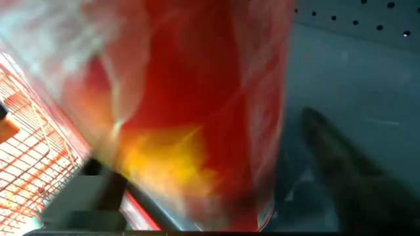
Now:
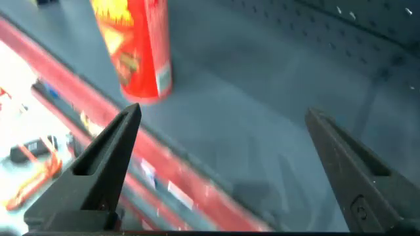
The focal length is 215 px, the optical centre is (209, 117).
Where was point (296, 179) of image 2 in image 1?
out of view
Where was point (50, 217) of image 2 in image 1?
on the gripper
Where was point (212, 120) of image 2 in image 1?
out of view
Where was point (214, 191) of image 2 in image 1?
out of view
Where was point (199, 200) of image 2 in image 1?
out of view
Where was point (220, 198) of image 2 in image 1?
out of view
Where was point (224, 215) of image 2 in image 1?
out of view
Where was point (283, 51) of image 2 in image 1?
out of view
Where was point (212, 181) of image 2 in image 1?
out of view
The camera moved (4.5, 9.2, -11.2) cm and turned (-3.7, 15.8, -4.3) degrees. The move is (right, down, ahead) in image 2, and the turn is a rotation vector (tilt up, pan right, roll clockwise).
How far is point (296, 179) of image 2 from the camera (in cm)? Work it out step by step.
In image 1: out of view, so can't triangulate
Depth by eye ≈ 23.9 cm
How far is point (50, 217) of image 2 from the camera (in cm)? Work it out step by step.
In image 1: it moves with the camera, so can't triangulate
Depth by eye ≈ 6.1 cm
